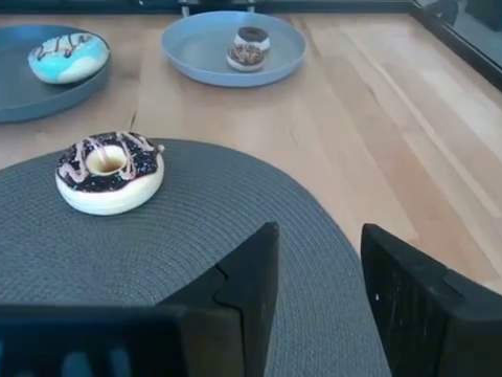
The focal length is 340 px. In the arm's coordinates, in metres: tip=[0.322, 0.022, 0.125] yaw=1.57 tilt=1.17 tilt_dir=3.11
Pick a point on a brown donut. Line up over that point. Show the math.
Brown donut: pixel (250, 49)
Where the gripper would land: below the picture
Gap right in the picture ≈ -0.058 m
Gap up in the picture ≈ 0.371 m
Picture right, in the arm's axes = (cos(yaw), sin(yaw)) = (cos(1.57), sin(1.57)) = (0.001, 1.000)
Picture up, in the arm's axes = (-sin(yaw), cos(yaw)) = (-1.000, 0.001)
Move = gap right × picture right + gap up × picture up = -0.058 × (0.001, 1.000) + 0.371 × (-1.000, 0.001) = (-0.371, -0.058) m
New position = tip + move = (0.322, 0.022) + (-0.371, -0.058) = (-0.049, -0.036) m
Length of the move = √((-0.371)² + (-0.058)²) = 0.376 m
Lined up already (within 0.02 m)? 0.376 ≥ 0.02, so no
